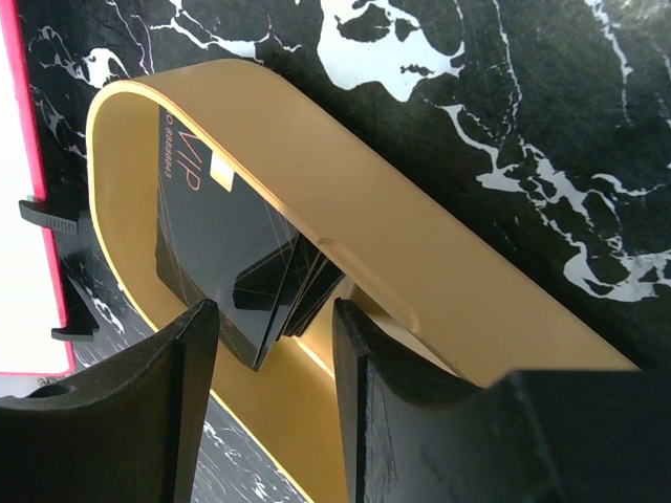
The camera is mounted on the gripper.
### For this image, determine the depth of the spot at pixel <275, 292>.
137 mm

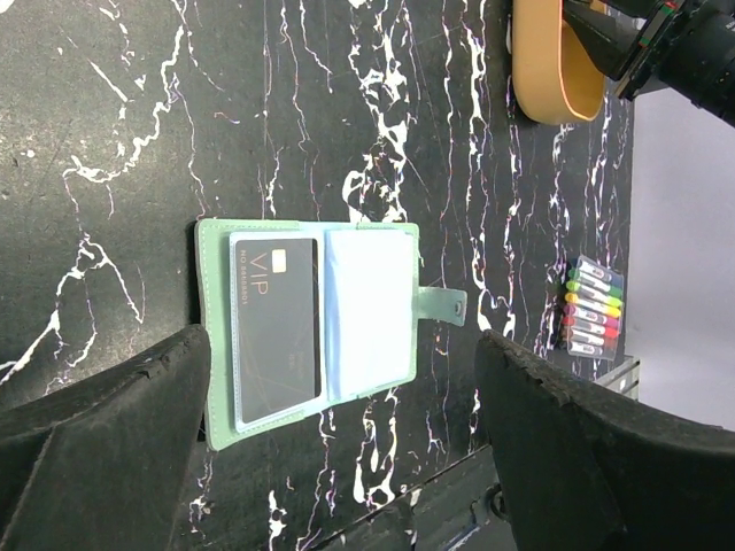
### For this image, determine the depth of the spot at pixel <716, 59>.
363 mm

